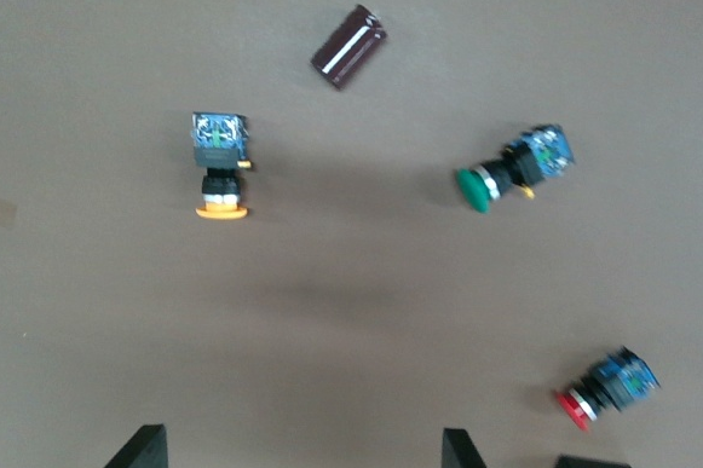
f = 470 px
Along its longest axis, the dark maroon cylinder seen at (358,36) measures 5 cm.
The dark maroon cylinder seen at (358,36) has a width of 3 cm.
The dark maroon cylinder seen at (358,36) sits 32 cm from the camera.
